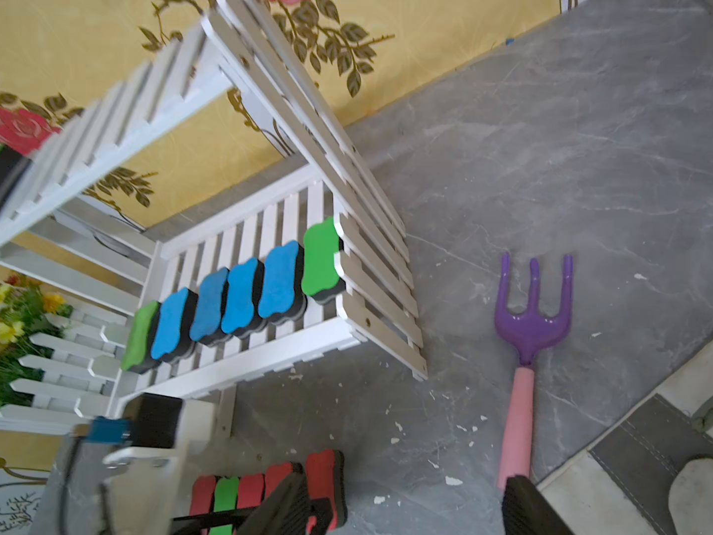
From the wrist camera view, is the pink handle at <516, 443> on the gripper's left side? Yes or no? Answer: No
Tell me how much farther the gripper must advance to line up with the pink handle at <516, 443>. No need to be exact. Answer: That'd be 14 cm.
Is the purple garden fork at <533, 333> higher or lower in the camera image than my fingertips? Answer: In the camera image, the purple garden fork at <533, 333> appears higher than the fingertips.
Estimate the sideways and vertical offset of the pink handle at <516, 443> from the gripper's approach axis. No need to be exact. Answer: Move the gripper 10 cm right and 14 cm down.
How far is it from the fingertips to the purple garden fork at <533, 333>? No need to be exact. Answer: approx 27 cm
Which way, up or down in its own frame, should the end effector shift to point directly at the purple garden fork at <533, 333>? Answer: Move down.
